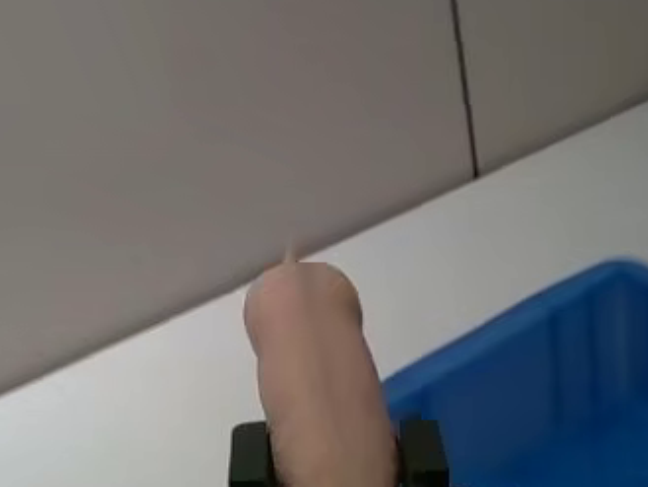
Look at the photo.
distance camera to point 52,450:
0.41 m.
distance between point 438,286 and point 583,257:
0.09 m.
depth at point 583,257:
0.48 m.
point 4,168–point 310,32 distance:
0.21 m.
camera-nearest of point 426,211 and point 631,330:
Point 631,330.
